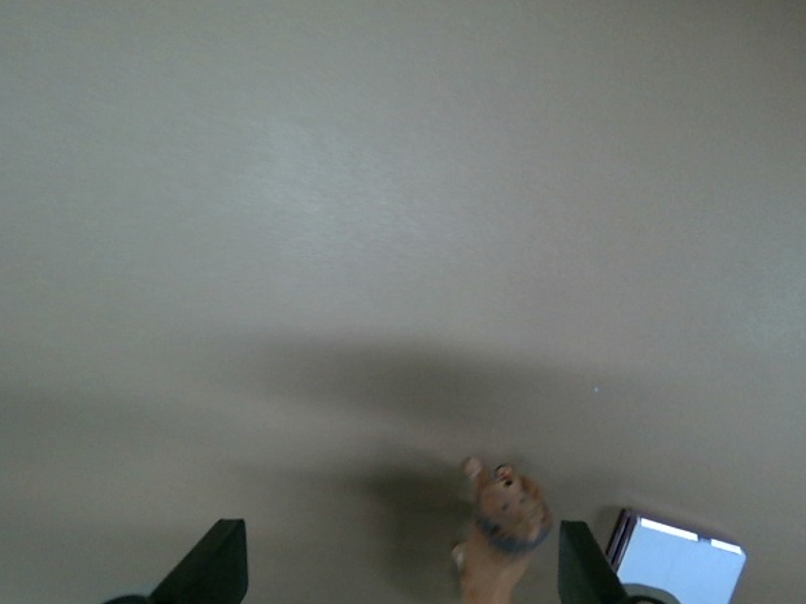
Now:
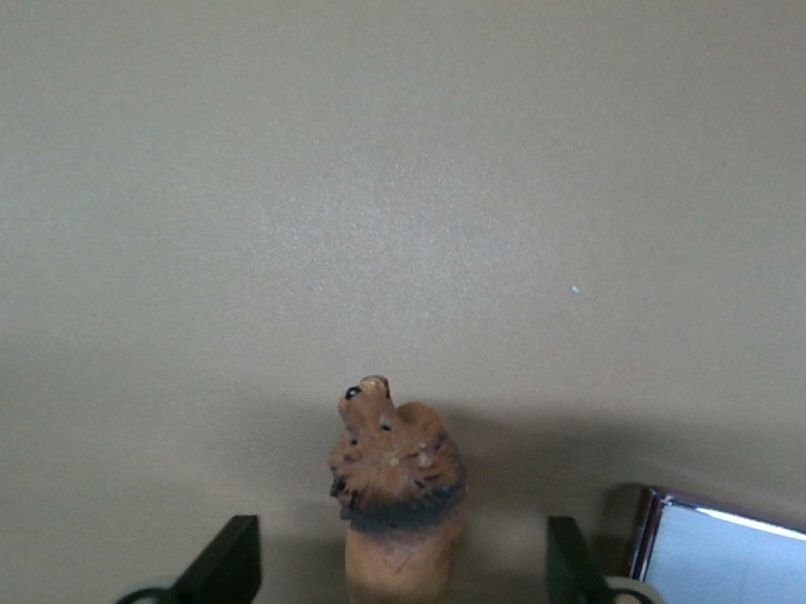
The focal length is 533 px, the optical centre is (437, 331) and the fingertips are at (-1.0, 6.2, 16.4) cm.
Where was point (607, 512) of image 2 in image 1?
[599, 523]
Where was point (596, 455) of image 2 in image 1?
[596, 488]
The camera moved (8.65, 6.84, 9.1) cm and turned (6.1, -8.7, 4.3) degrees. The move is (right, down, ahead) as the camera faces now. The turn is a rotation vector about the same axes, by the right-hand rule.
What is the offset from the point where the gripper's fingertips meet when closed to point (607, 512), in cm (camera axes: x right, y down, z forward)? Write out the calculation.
In image 1: (599, 523)
Lens distortion: small
Corrected for the turn = (599, 523) rotated by (-6.1, 8.7, -4.3) degrees = (721, 587)
Shift in x = 721 - 607 = 114 px
Pixels from centre = 721 - 437 = 284 px
Depth = (focal length * move right - pixels from centre * move ahead) / shift = (533 * 8.65 - 284 * 9.1) / 114 = (4610.45 - 2584.4) / 114 = 2026.05 / 114 = 17.8 cm
Right of the camera = (x - centre x) * depth / focal length = (607 - 437) * 17.8 / 533 = 5.7 cm
Down from the camera = (y - centre y) * depth / focal length = (512 - 331) * 17.8 / 533 = 6.0 cm
Offset = (right, down, depth) - fingertips = (5.7, 6.0, 17.8) - (-1.0, 6.2, 16.4) = (6.7, -0.2, 1.4) cm
Between the fingers? no
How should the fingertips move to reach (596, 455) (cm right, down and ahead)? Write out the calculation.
In image 1: (596, 488)
Lens distortion: small
Corrected for the turn = (596, 488) rotated by (-6.1, 8.7, -4.3) degrees = (713, 547)
Shift in x = 713 - 596 = 117 px
Pixels from centre = 713 - 437 = 276 px
Depth = (focal length * move right - pixels from centre * move ahead) / shift = (533 * 8.65 - 276 * 9.1) / 117 = (4610.45 - 2511.6) / 117 = 2098.85 / 117 = 17.9 cm
Right of the camera = (x - centre x) * depth / focal length = (596 - 437) * 17.9 / 533 = 5.3 cm
Down from the camera = (y - centre y) * depth / focal length = (455 - 331) * 17.9 / 533 = 4.2 cm
Offset = (right, down, depth) - fingertips = (5.3, 4.2, 17.9) - (-1.0, 6.2, 16.4) = (6.3, -2.0, 1.5) cm
Between the fingers? no
